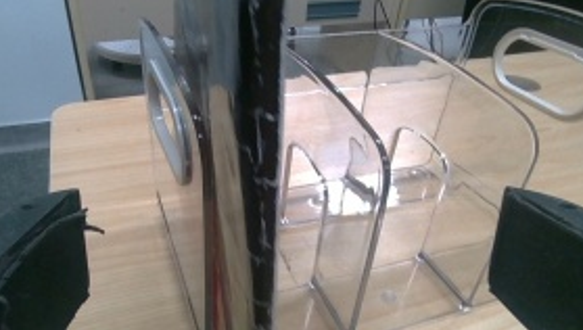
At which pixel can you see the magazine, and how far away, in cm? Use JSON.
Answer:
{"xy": [249, 140], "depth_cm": 8.4}

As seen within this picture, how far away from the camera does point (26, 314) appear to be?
6.5 centimetres

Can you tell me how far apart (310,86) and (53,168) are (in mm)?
242

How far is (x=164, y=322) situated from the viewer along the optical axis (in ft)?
0.820

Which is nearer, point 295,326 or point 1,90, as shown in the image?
point 295,326

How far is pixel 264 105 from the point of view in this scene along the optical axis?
0.081 m

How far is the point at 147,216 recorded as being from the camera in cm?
32.3

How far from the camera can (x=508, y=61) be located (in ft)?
1.069

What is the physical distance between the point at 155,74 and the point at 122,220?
5.64 inches

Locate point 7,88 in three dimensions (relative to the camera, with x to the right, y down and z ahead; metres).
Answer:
(-0.909, -0.246, 1.359)

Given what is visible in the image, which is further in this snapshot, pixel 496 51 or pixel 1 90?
pixel 1 90

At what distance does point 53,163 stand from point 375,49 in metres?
0.274

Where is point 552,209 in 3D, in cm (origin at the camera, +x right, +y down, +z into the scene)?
(4.5, 0.8, 8.4)

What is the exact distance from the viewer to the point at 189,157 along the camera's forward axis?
0.579 feet

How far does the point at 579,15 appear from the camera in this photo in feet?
0.909

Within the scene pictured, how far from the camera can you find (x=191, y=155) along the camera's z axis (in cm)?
17.0

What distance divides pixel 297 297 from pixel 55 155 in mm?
249

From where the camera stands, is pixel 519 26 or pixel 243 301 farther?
pixel 519 26
